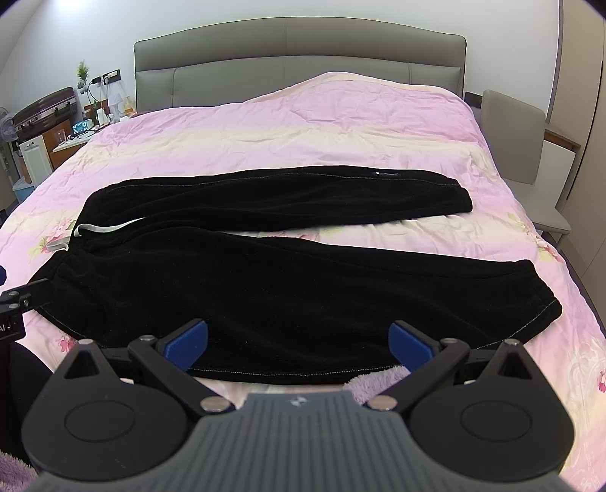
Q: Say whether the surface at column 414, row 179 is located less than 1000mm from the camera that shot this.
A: Yep
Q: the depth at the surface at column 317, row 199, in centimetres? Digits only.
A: 58.7
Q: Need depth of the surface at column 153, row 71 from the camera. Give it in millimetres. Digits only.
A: 1255
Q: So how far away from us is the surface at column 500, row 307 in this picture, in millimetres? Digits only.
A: 336
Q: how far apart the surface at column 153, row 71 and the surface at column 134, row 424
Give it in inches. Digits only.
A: 72.4
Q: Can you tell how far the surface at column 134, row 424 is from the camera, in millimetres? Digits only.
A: 45
